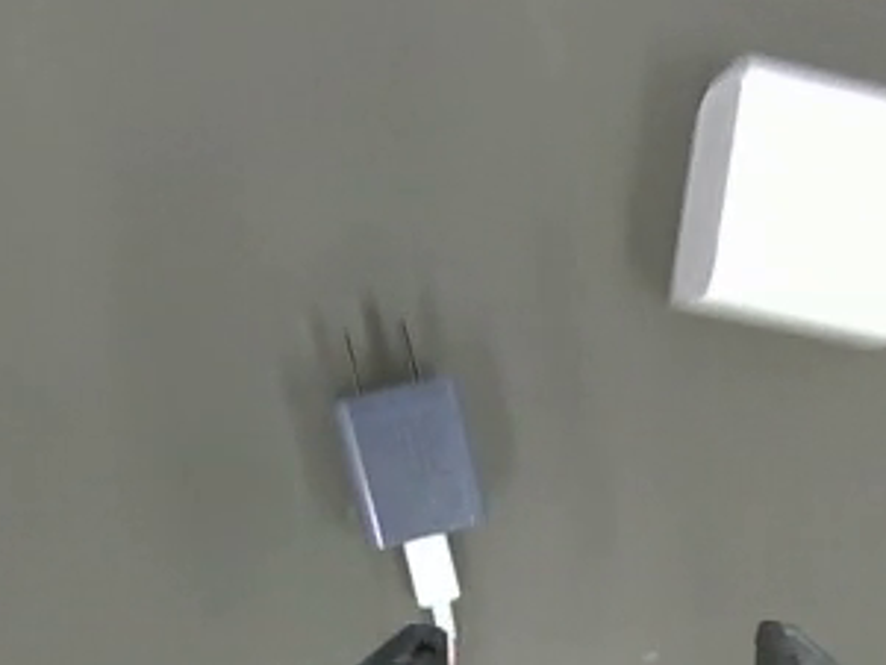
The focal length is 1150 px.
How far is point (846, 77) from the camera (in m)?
0.295
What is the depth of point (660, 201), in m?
0.285
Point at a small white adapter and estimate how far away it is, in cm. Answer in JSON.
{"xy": [828, 192], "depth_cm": 26.3}
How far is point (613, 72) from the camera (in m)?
0.281
